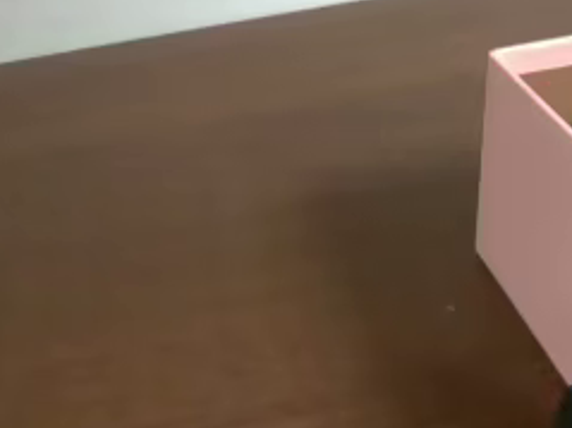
**Distance from camera to the surface at (x=247, y=75) minus distance to the surface at (x=460, y=249): what is it?**
about 16.3 cm

**Camera distance of the surface at (x=281, y=333)?**
about 34.4 cm

**Depth to the surface at (x=8, y=393), please.**
about 32.5 cm

**When you look at this photo, can you tell me which of the two, the surface at (x=424, y=419) or the surface at (x=233, y=63), is positioned farther away from the camera that took it?**
the surface at (x=233, y=63)

**What's the z-distance of the surface at (x=22, y=144) from the camera?**
about 49.2 cm

